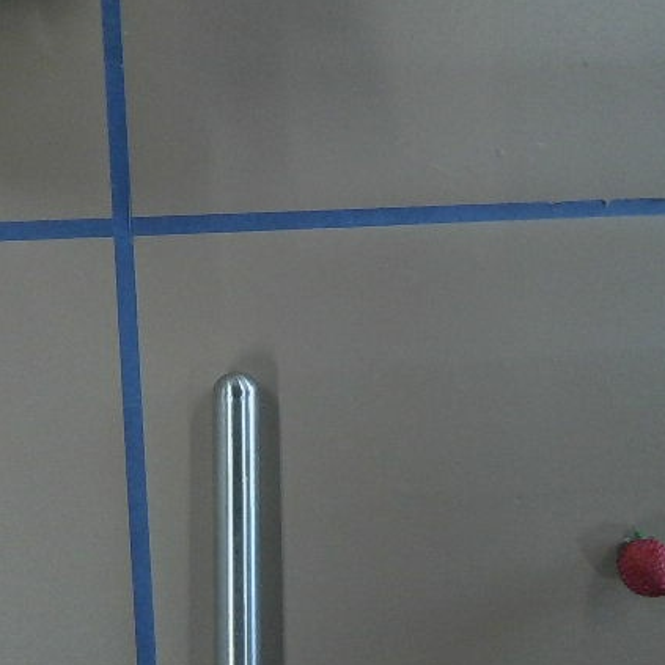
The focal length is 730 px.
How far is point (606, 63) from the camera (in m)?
0.408
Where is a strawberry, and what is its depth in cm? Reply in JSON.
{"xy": [648, 565], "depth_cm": 38.3}
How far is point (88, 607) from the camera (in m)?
0.377
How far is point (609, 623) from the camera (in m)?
0.409
